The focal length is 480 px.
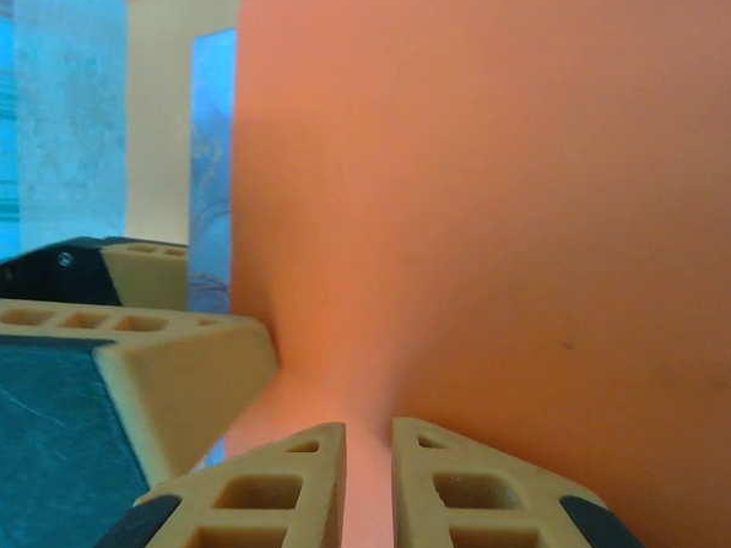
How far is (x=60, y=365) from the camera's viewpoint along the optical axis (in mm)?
91

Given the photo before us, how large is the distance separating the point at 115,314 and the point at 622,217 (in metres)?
0.105

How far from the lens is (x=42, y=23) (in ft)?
1.415

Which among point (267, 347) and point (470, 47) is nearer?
point (470, 47)

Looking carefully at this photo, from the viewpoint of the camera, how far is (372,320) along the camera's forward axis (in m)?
0.098

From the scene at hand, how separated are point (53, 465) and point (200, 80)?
10.0cm

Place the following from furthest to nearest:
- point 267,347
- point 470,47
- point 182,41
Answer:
point 182,41 → point 267,347 → point 470,47

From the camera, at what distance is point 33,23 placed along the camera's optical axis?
44.8cm

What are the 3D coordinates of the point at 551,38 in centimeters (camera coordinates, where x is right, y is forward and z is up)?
(2.8, 7.1, 3.5)

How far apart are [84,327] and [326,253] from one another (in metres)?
0.057

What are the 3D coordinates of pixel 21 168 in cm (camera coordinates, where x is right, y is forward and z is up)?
(-36.9, 51.4, 11.3)

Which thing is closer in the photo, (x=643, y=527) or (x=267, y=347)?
(x=643, y=527)

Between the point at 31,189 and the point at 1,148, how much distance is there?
0.083 m

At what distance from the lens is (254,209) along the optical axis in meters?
0.122

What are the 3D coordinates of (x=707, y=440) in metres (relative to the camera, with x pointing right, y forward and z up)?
(0.045, 0.064, -0.022)

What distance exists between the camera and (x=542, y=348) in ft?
0.252

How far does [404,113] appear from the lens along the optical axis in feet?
0.291

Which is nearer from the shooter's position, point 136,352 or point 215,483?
point 215,483

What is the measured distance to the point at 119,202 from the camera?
0.347 meters

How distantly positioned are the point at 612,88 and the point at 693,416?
0.151 feet

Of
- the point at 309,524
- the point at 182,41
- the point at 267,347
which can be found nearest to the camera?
the point at 309,524

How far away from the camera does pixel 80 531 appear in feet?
0.323

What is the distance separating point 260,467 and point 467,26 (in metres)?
0.078
